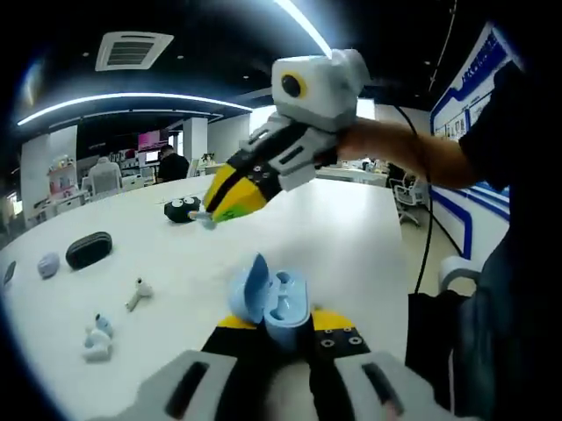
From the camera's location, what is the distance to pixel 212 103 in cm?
448.9

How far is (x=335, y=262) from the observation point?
190 mm

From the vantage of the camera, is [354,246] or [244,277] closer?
[244,277]

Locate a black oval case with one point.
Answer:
(89, 248)

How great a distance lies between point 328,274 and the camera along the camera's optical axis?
0.17 m

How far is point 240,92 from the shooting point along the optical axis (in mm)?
3912

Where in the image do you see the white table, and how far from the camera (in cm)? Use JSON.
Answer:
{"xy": [351, 237], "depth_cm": 25.2}

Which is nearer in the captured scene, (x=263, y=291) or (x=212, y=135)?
(x=263, y=291)

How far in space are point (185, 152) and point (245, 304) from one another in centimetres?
713.8

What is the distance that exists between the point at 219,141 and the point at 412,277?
6.79 metres

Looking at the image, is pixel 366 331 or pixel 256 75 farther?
pixel 256 75

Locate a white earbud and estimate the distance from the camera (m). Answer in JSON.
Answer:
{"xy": [136, 293], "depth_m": 0.110}

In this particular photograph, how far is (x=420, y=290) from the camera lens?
1.06 meters

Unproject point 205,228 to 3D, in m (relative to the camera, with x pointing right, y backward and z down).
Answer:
(-0.126, -0.273, 0.012)

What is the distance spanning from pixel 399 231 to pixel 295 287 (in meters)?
0.25

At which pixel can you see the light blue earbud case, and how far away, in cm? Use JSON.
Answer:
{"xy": [283, 305], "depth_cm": 8.9}

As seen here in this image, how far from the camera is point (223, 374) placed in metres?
0.05

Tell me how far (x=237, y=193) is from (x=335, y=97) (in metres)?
0.11

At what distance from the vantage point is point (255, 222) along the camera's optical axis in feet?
1.00

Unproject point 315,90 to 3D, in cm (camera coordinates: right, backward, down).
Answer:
(2.5, -12.1, -10.5)

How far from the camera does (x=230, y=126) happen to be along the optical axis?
18.814 ft
